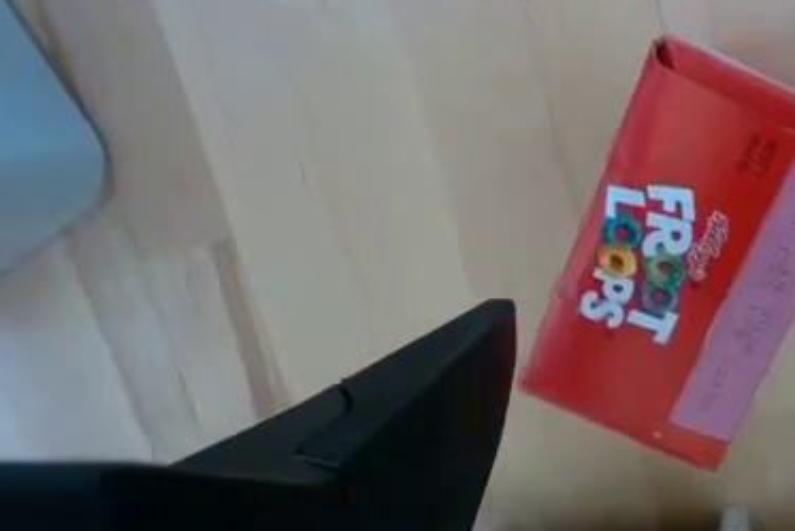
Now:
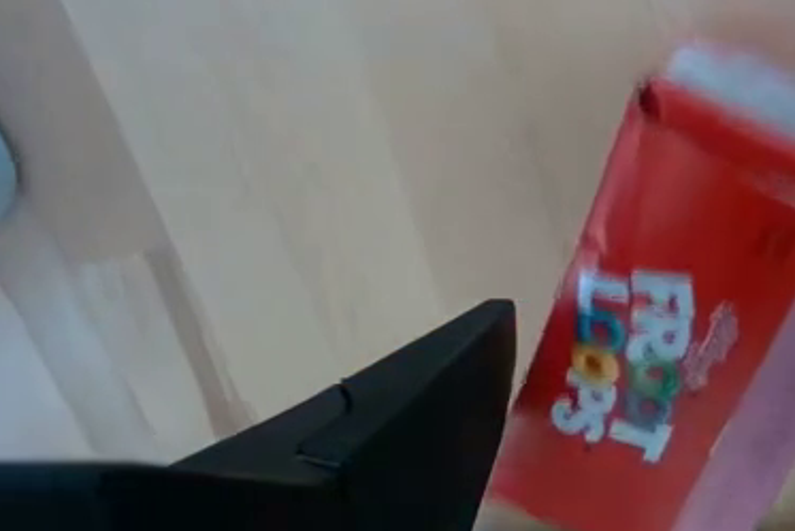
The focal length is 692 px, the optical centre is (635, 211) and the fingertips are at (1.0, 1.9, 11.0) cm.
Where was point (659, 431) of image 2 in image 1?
[667, 317]
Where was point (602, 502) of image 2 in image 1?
[619, 382]
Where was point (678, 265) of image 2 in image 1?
[683, 178]
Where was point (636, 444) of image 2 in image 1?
[649, 327]
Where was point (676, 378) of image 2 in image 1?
[681, 270]
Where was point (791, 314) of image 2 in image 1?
[769, 218]
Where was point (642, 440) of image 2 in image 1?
[654, 324]
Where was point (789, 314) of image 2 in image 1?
[767, 218]
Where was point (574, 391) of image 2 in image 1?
[600, 285]
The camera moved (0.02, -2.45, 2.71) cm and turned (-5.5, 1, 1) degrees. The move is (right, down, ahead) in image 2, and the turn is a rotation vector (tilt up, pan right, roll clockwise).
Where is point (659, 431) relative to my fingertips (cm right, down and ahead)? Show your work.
Match in image 1: (667, 317)
Lens distortion: small
With the camera's turn undone = (667, 317) rotated by (5.5, -1, -1) degrees = (656, 249)
Parallax in y = 249 − 431 = -182 px
Pixels from centre = 249 − 211 = 38 px
Depth = (focal length × move down − pixels from centre × move ahead) ÷ parallax = (692 × (-2.45) − 38 × 2.71) ÷ (-182) = (-1695.4 − 102.98) ÷ (-182) = -1798.38 ÷ (-182) = 9.9 cm
Right of the camera = (x − centre x) × depth ÷ focal length = (659 − 635) × 9.9 ÷ 692 = 0.3 cm
Down from the camera = (y − centre y) × depth ÷ focal length = (431 − 211) × 9.9 ÷ 692 = 3.1 cm
Offset = (right, down, depth) − fingertips = (0.3, 3.1, 9.9) − (1.0, 1.9, 11.0) = (-0.7, 1.2, -1.1) cm
Between the fingers? yes
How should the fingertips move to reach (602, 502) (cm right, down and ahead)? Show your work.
Match in image 1: (619, 382)
Lens distortion: small
With the camera's turn undone = (619, 382) rotated by (5.5, -1, -1) degrees = (610, 313)
Parallax in y = 313 − 502 = -189 px
Pixels from centre = 313 − 211 = 102 px
Depth = (focal length × move down − pixels from centre × move ahead) ÷ parallax = (692 × (-2.45) − 102 × 2.71) ÷ (-189) = (-1695.4 − 276.42) ÷ (-189) = -1971.82 ÷ (-189) = 10.4 cm
Right of the camera = (x − centre x) × depth ÷ focal length = (602 − 635) × 10.4 ÷ 692 = -0.5 cm
Down from the camera = (y − centre y) × depth ÷ focal length = (502 − 211) × 10.4 ÷ 692 = 4.4 cm
Offset = (right, down, depth) − fingertips = (-0.5, 4.4, 10.4) − (1.0, 1.9, 11.0) = (-1.5, 2.5, -0.6) cm
Between the fingers? no
